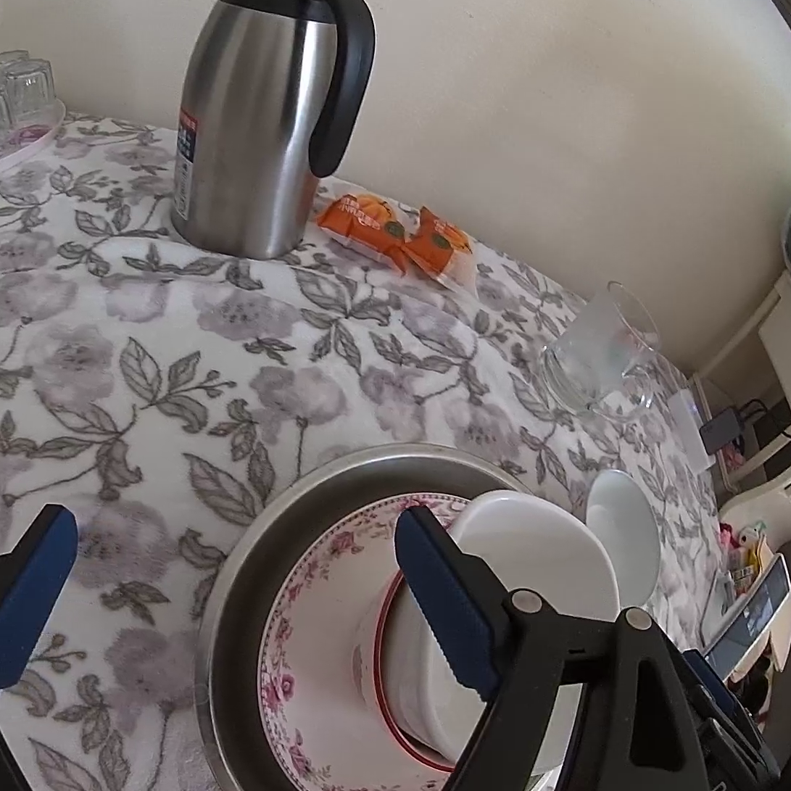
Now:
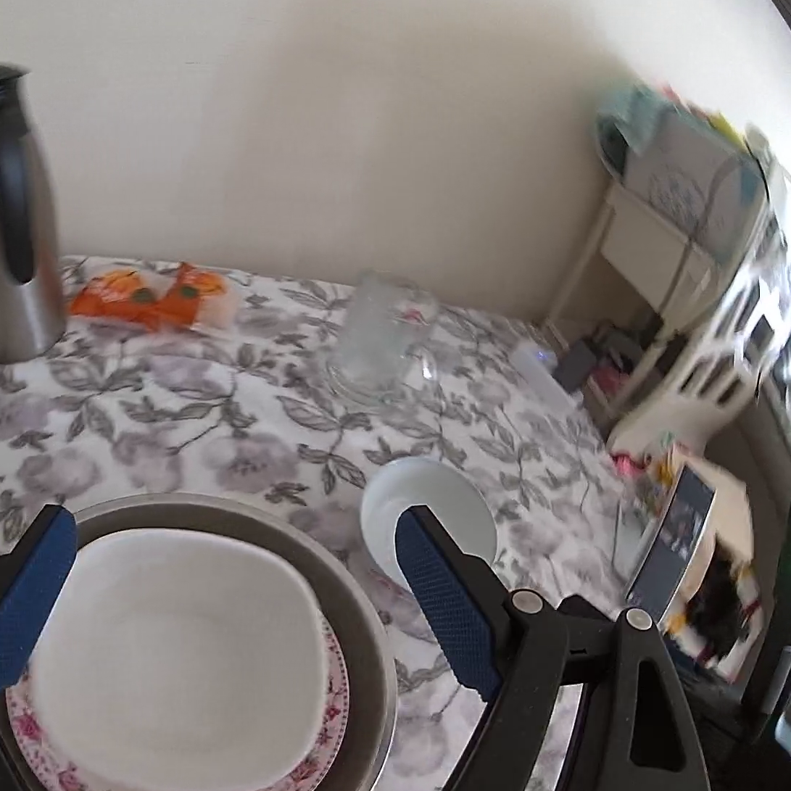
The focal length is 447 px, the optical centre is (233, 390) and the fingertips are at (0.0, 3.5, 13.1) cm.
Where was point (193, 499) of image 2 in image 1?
[466, 459]
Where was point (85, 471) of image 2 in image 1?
[331, 398]
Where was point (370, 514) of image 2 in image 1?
[590, 514]
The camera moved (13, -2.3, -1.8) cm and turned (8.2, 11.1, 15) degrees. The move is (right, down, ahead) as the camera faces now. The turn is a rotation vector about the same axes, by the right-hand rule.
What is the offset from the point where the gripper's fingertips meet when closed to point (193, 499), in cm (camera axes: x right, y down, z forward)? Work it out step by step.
In image 1: (466, 459)
Lens distortion: too large to triangulate
Depth ≈ 26.8 cm
Right of the camera ≈ -2.4 cm
Down from the camera ≈ 6.7 cm
Offset = (right, down, depth) - fingertips = (-2.4, 6.7, 26.8) - (0.0, 3.5, 13.1) = (-2.4, 3.2, 13.7) cm
Between the fingers? no
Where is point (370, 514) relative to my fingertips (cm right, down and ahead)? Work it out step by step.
In image 1: (590, 514)
Lens distortion: too large to triangulate
Depth ≈ 29.9 cm
Right of the camera ≈ 9.8 cm
Down from the camera ≈ 8.8 cm
Offset = (right, down, depth) - fingertips = (9.8, 8.8, 29.9) - (0.0, 3.5, 13.1) = (9.8, 5.3, 16.8) cm
Between the fingers? no
